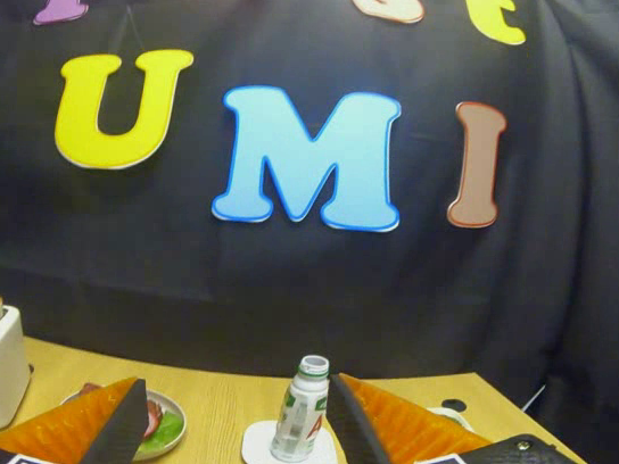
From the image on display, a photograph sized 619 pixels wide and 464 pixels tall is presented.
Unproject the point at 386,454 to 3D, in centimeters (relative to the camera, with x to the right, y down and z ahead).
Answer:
(2.5, 7.0, 8.5)

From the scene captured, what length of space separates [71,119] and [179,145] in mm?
257

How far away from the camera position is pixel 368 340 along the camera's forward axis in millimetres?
732

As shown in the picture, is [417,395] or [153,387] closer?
[153,387]

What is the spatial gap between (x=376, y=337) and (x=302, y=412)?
34.4 centimetres

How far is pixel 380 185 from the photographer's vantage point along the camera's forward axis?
687mm

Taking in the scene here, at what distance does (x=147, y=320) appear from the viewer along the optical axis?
685 millimetres

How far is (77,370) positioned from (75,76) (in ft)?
2.352

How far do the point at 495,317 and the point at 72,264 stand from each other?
93.0 cm

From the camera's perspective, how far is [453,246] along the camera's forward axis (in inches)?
28.54

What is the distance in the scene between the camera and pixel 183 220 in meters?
0.668

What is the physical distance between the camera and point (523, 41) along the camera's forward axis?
2.236ft

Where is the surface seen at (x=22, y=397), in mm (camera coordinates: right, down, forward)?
(-465, 325, 425)

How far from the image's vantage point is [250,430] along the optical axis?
508 millimetres

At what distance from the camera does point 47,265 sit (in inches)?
25.60

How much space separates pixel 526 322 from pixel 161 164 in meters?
0.885

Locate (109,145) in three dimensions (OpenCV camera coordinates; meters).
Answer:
(-0.385, -0.201, 0.639)

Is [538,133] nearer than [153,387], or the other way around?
[153,387]

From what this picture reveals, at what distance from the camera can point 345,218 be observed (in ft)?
2.259

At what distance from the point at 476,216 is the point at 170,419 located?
0.706 meters
